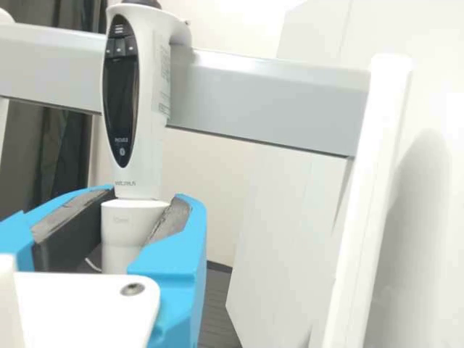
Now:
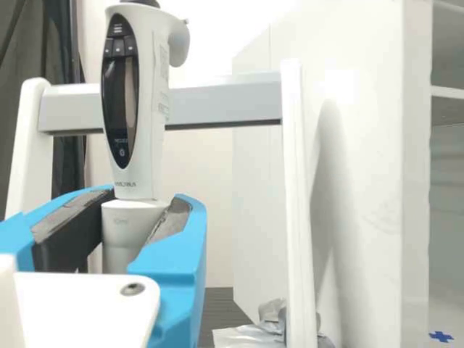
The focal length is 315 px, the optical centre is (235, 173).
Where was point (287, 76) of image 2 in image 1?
[381, 84]
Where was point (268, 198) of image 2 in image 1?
[294, 222]
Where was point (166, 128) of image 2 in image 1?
[167, 128]
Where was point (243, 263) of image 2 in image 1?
[245, 274]
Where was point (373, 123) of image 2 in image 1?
out of view
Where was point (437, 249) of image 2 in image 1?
out of view
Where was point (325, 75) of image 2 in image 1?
[440, 87]
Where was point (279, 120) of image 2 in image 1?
[347, 155]
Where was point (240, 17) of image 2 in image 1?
out of view
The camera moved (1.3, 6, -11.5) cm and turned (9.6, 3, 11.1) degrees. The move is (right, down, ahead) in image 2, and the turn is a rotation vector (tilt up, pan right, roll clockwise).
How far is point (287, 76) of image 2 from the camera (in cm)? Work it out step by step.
Match in image 1: (381, 84)
Lens distortion: small
Corrected for the turn = (381, 84) rotated by (-9.6, -3, -11.1) degrees = (343, 117)
Disparity in x = 343 - 287 = 56 px
Pixels from centre = 343 - 235 = 108 px
Depth = (focal length * move right - pixels from centre * move ahead) / disparity = (315 * 1.3 - 108 * (-11.5)) / 56 = (409.5 - (-1242)) / 56 = 1651.5 / 56 = 29.5 cm
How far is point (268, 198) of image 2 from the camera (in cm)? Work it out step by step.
Match in image 1: (294, 222)
Lens distortion: small
Corrected for the turn = (294, 222) rotated by (-9.6, -3, -11.1) degrees = (293, 266)
Disparity in y = 266 - 198 = 68 px
Pixels from centre = 266 - 173 = 93 px
Depth = (focal length * move down - pixels from centre * move ahead) / disparity = (315 * 6 - 93 * (-11.5)) / 68 = (1890 - (-1069.5)) / 68 = 2959.5 / 68 = 43.5 cm
